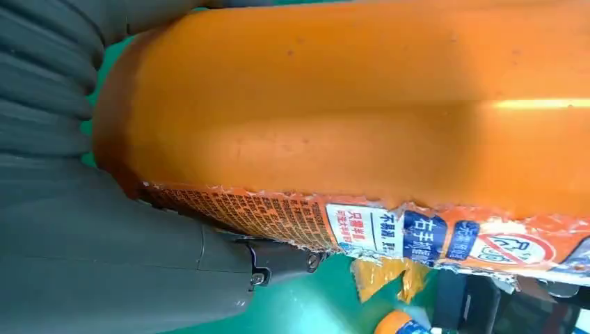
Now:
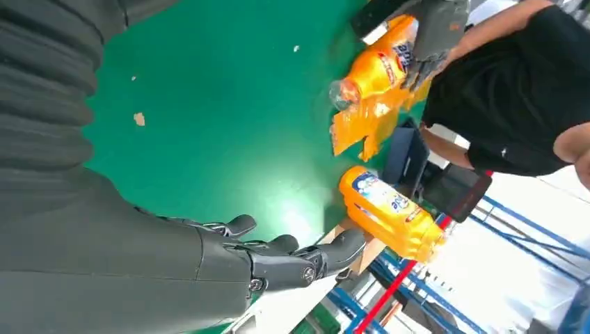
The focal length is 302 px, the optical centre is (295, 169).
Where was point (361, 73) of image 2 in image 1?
hidden
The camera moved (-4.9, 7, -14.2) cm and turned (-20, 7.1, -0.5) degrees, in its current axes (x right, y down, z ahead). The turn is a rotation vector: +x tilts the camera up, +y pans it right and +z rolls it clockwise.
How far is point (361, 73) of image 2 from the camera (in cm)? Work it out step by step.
Same point in image 1: hidden, so can't triangulate
Depth by eye ≈ 55.1 cm
